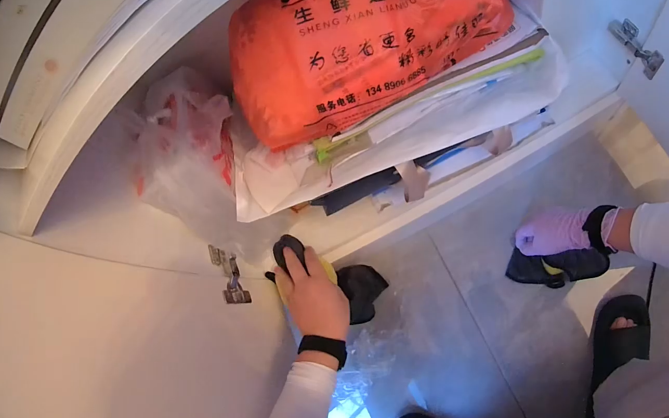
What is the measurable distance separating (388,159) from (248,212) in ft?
0.63

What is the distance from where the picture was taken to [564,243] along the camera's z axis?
0.35 m

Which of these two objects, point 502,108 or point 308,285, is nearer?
point 502,108

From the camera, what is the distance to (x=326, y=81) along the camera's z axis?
289 mm

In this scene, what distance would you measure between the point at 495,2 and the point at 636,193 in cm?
51.4

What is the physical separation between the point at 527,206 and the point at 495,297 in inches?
6.95

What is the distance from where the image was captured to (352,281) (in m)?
0.54

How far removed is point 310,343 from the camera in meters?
0.40

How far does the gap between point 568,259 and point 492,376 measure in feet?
0.83

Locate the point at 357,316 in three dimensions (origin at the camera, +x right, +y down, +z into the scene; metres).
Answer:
(0.036, 0.193, 0.549)

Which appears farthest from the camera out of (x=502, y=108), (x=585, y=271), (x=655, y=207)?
(x=585, y=271)

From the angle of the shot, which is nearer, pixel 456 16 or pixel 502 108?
pixel 456 16

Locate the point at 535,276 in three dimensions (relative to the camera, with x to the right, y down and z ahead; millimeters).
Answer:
(343, 127, 469)

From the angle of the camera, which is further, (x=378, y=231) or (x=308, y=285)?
(x=378, y=231)

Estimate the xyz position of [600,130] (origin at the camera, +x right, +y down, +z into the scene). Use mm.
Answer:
(625, -175, 548)

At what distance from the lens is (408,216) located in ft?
1.67

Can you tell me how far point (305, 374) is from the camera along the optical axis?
0.34 metres

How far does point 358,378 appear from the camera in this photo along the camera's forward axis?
0.53m

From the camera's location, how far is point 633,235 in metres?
0.24

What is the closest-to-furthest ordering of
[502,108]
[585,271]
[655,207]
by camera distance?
[655,207]
[502,108]
[585,271]

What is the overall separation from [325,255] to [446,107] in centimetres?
31.0

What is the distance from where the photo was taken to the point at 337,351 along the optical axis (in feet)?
1.28

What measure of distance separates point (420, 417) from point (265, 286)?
0.37 m
